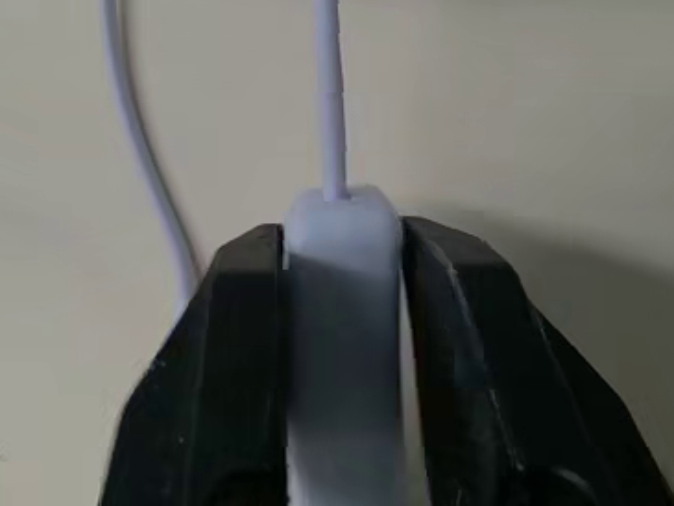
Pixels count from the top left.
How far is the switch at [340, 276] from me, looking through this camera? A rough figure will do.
The depth is 9 cm.
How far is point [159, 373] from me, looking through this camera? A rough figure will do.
The depth is 7 cm.
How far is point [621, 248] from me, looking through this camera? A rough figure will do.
The depth is 11 cm.
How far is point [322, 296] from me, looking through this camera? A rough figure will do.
The depth is 9 cm.
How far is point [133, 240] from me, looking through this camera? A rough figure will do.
The depth is 16 cm.
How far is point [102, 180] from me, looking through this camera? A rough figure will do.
The depth is 16 cm.
